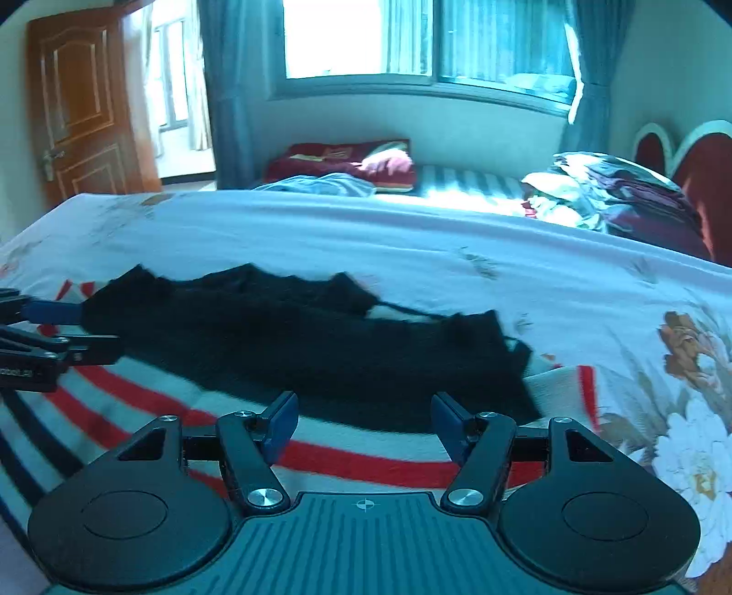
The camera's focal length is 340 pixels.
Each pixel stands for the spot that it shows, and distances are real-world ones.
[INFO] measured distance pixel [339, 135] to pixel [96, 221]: 1.474 metres
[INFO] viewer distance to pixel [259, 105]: 1.573 metres
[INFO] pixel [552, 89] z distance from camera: 1.383 metres
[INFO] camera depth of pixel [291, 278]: 0.297 metres
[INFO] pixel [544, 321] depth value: 0.265 metres
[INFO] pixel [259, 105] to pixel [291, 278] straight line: 1.796 metres
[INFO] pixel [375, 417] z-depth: 0.190 metres
